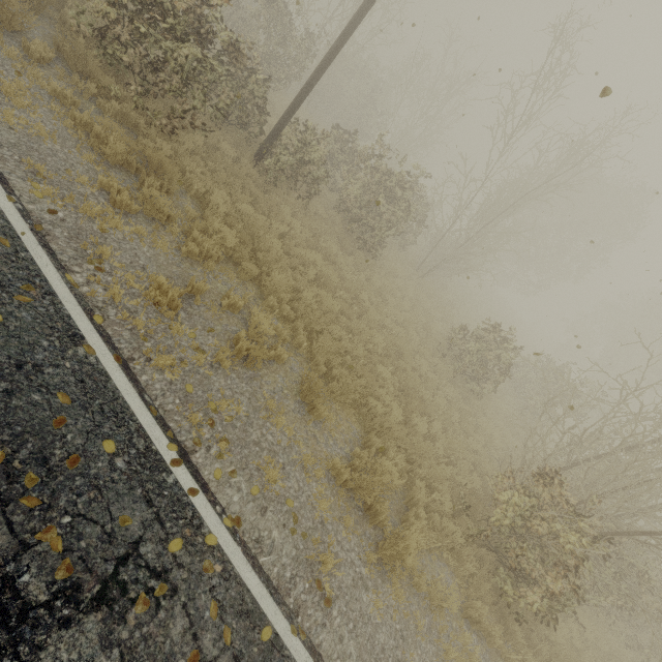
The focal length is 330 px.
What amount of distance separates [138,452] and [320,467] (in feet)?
9.74

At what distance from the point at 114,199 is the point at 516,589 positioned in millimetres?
11166

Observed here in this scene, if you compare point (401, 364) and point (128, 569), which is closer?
point (128, 569)

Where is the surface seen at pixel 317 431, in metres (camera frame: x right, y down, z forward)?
(-0.26, 1.87, 6.14)

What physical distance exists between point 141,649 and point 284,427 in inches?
122

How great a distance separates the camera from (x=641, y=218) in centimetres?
2781

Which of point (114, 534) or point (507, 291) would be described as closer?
point (114, 534)

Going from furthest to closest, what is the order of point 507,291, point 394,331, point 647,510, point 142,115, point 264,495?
point 507,291, point 394,331, point 142,115, point 647,510, point 264,495

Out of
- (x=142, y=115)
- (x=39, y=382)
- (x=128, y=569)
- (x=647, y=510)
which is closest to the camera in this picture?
(x=128, y=569)

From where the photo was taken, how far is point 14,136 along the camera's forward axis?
5238 millimetres

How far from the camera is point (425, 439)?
923 cm

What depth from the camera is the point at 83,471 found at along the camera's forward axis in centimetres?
326

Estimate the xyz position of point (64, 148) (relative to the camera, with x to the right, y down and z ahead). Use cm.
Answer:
(-468, -321, 582)

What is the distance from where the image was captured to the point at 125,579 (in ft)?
9.90

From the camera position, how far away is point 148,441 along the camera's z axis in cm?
387

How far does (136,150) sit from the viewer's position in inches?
258

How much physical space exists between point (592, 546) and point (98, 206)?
11.0 m

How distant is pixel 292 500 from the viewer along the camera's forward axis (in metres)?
4.93

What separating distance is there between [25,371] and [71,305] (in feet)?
3.52

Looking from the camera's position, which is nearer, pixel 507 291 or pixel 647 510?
pixel 647 510

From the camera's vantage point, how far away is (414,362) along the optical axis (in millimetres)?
10688

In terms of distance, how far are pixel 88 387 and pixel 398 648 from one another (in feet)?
18.1

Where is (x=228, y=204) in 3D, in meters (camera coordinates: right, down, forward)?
(-2.60, -3.21, 8.38)
